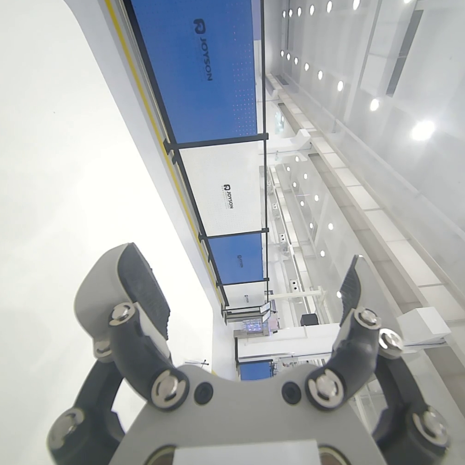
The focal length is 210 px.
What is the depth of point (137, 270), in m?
0.094
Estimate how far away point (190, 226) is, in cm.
272.2
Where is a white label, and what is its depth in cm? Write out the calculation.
Position in the image: (286, 457)
Endpoints: (174, 457), (318, 457)
Span in the image = 318 - 174 = 144 px
Actual span ≈ 3.3 cm
Distance from the camera = focal length * actual span / span in the image = 210 * 3.3 / 144 = 4.8 cm
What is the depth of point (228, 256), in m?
3.086
